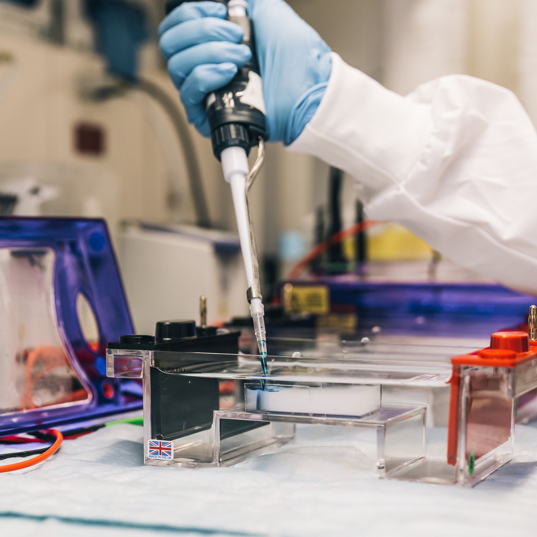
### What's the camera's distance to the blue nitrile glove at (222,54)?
71.2 cm

